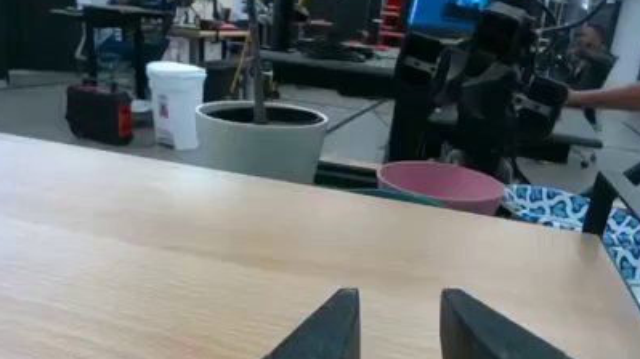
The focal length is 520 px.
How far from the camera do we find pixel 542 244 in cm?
24.9

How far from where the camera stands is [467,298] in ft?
0.32

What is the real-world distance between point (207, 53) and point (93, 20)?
1071mm

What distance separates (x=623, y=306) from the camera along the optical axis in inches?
7.39

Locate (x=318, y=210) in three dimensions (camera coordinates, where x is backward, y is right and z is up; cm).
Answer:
(-26.7, 0.0, -1.6)

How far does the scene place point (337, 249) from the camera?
22.6cm

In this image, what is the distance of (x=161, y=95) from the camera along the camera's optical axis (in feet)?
14.18

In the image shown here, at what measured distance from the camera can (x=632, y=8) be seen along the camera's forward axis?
357.7 centimetres

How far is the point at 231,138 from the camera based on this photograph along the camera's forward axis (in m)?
0.49

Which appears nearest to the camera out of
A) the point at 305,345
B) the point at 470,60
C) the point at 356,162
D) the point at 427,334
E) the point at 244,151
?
the point at 305,345

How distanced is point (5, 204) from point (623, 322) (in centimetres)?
26.3

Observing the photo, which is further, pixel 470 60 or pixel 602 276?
pixel 470 60

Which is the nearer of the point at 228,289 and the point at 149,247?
the point at 228,289

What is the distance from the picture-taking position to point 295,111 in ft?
1.96

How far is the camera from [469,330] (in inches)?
3.23

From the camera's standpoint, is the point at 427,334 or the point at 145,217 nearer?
the point at 427,334

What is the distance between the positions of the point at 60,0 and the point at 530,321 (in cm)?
590.4

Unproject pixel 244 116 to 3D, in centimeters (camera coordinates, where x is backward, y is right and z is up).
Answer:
(-57.9, -8.1, 6.8)

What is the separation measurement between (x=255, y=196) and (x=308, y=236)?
55 millimetres

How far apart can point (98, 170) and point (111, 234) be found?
0.09m

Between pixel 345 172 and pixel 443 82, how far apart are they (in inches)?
12.29

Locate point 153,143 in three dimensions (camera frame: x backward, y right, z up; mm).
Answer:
(-4323, -1337, 283)

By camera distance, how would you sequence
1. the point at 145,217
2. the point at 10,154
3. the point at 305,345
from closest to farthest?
1. the point at 305,345
2. the point at 145,217
3. the point at 10,154
